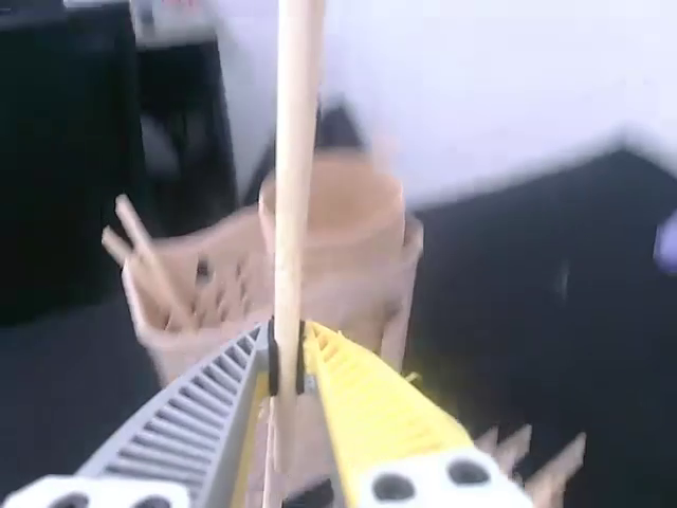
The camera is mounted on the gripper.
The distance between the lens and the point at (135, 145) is 25.6 in.
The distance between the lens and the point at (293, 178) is 4.4 in.
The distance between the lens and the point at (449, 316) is 17.8 in.
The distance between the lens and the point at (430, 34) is 34.9 in.
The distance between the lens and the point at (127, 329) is 17.4 in.
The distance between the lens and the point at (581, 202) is 23.7 in.
